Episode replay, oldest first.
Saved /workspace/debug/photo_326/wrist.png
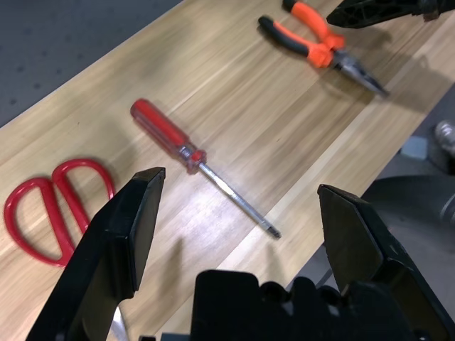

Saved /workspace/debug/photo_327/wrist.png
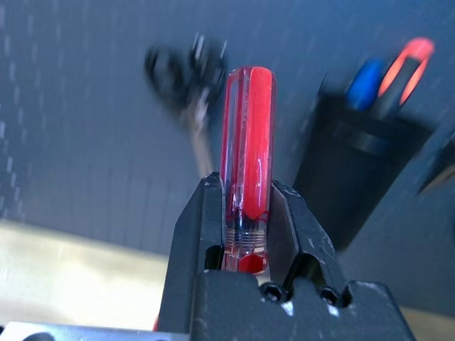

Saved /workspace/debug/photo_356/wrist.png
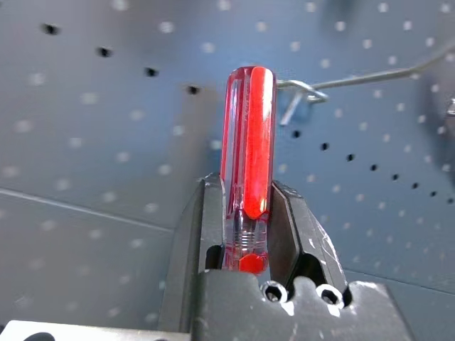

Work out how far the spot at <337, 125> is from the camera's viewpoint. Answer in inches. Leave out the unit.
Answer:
7.5
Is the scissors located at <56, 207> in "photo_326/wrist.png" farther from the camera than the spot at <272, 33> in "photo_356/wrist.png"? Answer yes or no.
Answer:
Yes
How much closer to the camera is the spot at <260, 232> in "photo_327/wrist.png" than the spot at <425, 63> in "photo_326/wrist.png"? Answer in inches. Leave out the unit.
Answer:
7.3
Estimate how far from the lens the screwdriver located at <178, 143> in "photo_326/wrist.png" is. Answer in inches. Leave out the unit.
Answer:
10.2
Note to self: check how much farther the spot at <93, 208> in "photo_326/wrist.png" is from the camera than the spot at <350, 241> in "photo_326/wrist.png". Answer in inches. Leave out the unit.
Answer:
6.2
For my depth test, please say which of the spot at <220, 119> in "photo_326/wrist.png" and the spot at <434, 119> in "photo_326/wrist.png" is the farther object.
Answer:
spot at <434, 119> in "photo_326/wrist.png"
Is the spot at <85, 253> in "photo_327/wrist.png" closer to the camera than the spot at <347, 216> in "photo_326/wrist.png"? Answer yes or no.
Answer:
No
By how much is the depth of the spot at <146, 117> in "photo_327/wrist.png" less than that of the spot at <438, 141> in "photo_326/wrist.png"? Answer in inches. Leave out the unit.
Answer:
23.1
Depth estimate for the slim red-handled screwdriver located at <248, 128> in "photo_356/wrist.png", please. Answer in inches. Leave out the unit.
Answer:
4.6
